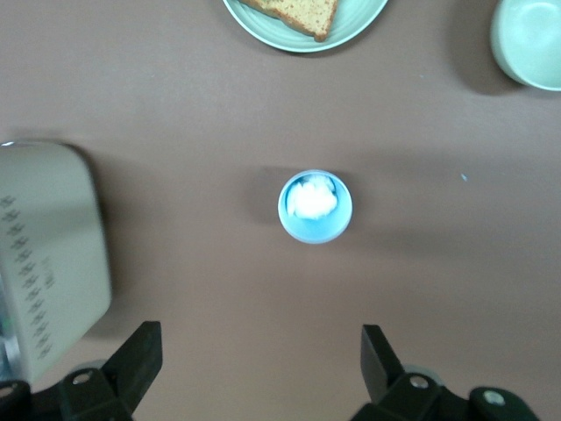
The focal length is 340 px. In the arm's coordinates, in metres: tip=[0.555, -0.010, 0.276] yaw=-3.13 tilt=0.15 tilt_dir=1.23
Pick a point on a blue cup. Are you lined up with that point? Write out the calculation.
Blue cup: at (314, 199)
Where the gripper would land: (284, 225)
Offset right in the picture ≈ 0.034 m
Offset up in the picture ≈ 0.026 m
Picture right, in the arm's axes = (cos(yaw), sin(yaw)) = (cos(-3.13), sin(-3.13)) = (-1.000, -0.012)
Picture up, in the arm's axes = (-sin(yaw), cos(yaw)) = (0.012, -1.000)
Move = offset right × picture right + offset up × picture up = 0.034 × (-1.000, -0.012) + 0.026 × (0.012, -1.000) = (-0.034, -0.026) m
Goal = tip + move = (0.555, -0.010) + (-0.034, -0.026) = (0.521, -0.036) m
Distance to move = √((-0.034)² + (-0.026)²) = 0.043 m
Lined up (within 0.02 m)? 0.043 ≥ 0.02, so no
